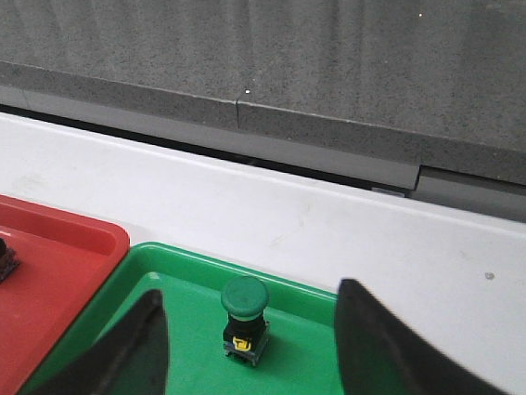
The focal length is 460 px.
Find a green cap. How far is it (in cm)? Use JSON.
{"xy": [245, 296], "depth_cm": 35.9}
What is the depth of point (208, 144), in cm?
63.4
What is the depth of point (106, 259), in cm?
49.1
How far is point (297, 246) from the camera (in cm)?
50.3
